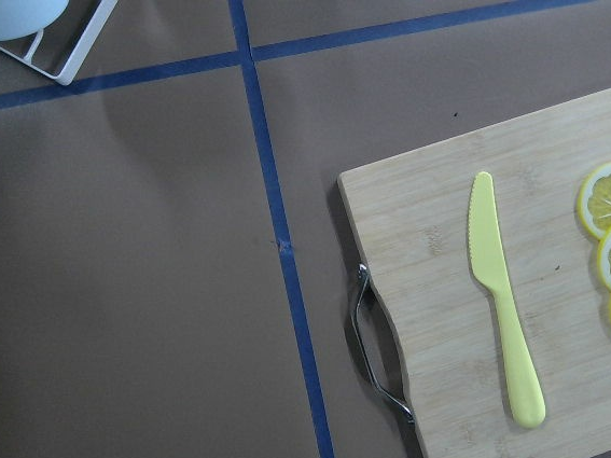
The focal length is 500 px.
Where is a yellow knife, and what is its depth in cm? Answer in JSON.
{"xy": [486, 253], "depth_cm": 34.2}
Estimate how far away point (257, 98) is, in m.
0.35
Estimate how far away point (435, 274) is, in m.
0.34
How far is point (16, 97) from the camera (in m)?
0.34
